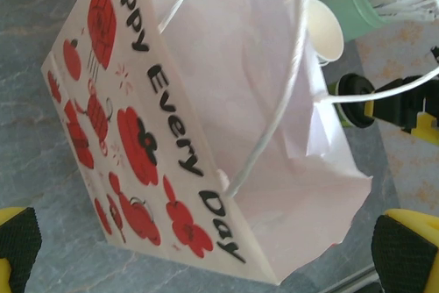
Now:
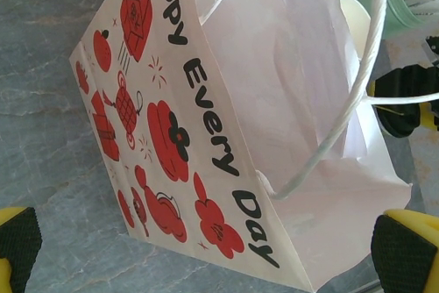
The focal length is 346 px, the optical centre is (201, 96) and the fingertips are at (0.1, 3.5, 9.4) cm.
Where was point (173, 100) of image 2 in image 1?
[140, 106]
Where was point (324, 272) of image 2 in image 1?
[288, 265]
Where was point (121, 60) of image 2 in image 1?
[90, 69]
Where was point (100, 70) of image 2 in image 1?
[71, 79]
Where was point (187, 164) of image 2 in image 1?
[156, 168]
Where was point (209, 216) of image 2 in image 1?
[180, 217]
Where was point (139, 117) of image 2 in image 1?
[110, 123]
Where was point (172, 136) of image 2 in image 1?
[141, 141]
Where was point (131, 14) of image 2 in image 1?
[97, 23]
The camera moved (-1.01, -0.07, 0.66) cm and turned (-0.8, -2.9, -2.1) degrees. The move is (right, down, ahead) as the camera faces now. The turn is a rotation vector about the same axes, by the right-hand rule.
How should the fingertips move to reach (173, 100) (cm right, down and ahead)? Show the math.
Same point in image 1: (140, 106)
Lens distortion: small
Corrected for the turn = (140, 106) rotated by (0.8, 2.9, 2.1) degrees = (158, 99)
Disparity in x = 158 − 173 = -15 px
Pixels from centre = 158 − 201 = -43 px
Depth = (focal length × move right − pixels from centre × move ahead) / disparity = (346 × (-1.01) − (-43) × 0.66) / (-15) = (-349.46 − (-28.38)) / (-15) = -321.08 / (-15) = 21.4 cm
Right of the camera = (x − centre x) × depth / focal length = (173 − 201) × 21.4 / 346 = -1.7 cm
Down from the camera = (y − centre y) × depth / focal length = (100 − 96) × 21.4 / 346 = 0.2 cm
Offset = (right, down, depth) − fingertips = (-1.7, 0.2, 21.4) − (0.1, 3.5, 9.4) = (-1.8, -3.3, 12.0) cm
Between the fingers? no
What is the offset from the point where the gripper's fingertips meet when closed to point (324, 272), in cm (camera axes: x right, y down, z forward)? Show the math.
Same point in image 1: (288, 265)
Lens distortion: small
Corrected for the turn = (288, 265) rotated by (0.8, 2.9, 2.1) degrees = (300, 265)
Disparity in x = 300 − 324 = -24 px
Pixels from centre = 300 − 201 = 99 px
Depth = (focal length × move right − pixels from centre × move ahead) / disparity = (346 × (-1.01) − 99 × 0.66) / (-24) = (-349.46 − 65.34) / (-24) = -414.8 / (-24) = 17.3 cm
Right of the camera = (x − centre x) × depth / focal length = (324 − 201) × 17.3 / 346 = 6.2 cm
Down from the camera = (y − centre y) × depth / focal length = (272 − 96) × 17.3 / 346 = 8.8 cm
Offset = (right, down, depth) − fingertips = (6.2, 8.8, 17.3) − (0.1, 3.5, 9.4) = (6.1, 5.3, 7.9) cm
Between the fingers? no
